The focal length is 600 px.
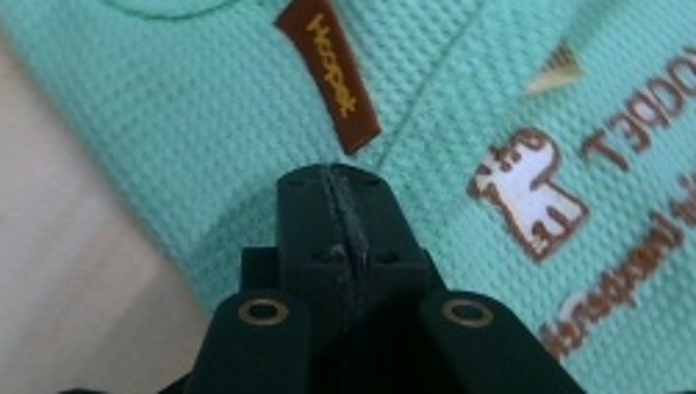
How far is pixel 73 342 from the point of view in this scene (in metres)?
0.10

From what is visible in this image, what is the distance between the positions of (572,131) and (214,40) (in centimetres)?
6.4

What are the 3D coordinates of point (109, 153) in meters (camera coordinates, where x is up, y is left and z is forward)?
(0.008, 0.046, 0.111)

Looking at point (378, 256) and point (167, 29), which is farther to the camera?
point (167, 29)

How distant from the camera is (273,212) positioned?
0.10 metres

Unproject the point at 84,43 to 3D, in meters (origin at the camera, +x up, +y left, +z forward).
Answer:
(0.028, 0.048, 0.104)

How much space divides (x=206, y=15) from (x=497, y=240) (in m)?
0.06

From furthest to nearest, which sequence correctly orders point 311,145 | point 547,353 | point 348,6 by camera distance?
1. point 348,6
2. point 311,145
3. point 547,353

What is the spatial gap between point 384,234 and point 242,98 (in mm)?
34

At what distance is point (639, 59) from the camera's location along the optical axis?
0.12m

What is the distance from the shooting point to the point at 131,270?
10.8 centimetres

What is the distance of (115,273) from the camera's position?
107mm

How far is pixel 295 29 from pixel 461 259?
0.162ft

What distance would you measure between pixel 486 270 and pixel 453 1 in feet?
0.15

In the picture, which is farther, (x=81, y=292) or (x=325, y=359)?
(x=81, y=292)

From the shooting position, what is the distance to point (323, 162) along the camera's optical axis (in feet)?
0.33

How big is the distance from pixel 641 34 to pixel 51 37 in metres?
0.12

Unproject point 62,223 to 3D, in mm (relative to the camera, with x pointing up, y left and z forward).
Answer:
(-5, 54, 108)

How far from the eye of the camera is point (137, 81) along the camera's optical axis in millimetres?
101

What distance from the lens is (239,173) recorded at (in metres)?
0.10

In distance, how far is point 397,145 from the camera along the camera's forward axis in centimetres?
9.9

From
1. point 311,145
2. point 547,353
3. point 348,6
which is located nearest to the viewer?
point 547,353
